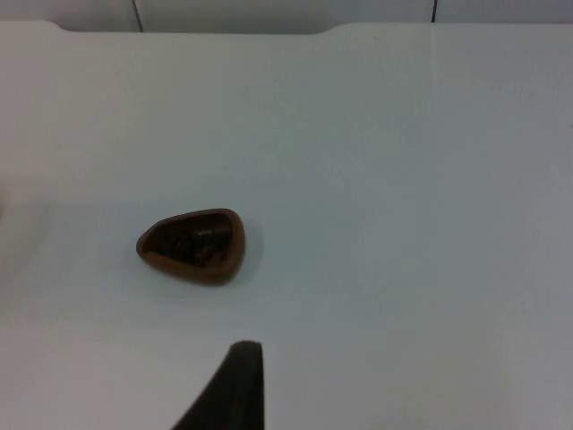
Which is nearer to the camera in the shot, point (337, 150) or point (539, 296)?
point (539, 296)

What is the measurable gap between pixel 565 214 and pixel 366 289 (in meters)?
0.204

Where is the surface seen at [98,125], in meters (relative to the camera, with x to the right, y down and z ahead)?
(-0.212, -0.119, 0.625)

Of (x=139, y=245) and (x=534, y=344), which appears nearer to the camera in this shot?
(x=534, y=344)

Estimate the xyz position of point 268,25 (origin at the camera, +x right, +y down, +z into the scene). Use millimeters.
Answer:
(-24, -281, 751)

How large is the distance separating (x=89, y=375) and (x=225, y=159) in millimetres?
257

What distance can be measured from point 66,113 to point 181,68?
0.150 metres

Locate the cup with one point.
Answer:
[192, 245]

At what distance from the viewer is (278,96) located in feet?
2.117

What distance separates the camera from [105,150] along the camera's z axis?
597mm

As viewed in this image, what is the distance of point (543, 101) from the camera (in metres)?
0.613

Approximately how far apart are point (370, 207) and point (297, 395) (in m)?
0.200

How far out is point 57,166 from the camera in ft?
1.920

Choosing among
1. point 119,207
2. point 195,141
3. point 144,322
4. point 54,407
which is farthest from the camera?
point 195,141

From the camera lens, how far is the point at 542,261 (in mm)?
475

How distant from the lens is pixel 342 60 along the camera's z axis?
2.251 feet

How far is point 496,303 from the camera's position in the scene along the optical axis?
0.450m

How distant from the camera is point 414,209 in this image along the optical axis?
1.708ft
